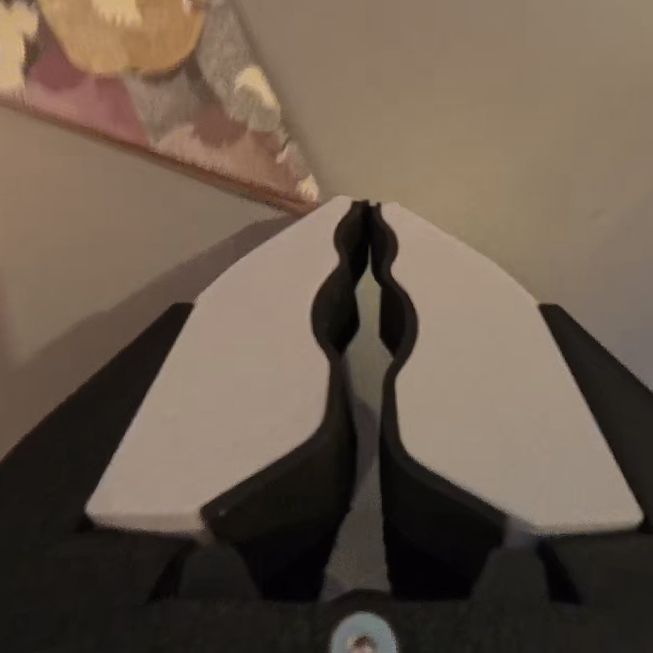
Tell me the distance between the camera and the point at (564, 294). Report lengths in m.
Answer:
0.174 metres.
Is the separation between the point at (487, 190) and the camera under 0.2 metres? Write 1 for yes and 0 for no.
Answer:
1
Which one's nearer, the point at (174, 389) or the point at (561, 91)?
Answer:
The point at (174, 389).
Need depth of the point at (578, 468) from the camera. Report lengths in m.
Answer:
0.069 metres.
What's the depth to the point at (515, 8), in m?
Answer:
0.161 metres.
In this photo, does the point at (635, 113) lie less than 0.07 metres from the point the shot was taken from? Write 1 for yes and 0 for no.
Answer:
0
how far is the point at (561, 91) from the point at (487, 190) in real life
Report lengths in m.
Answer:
0.041 metres.
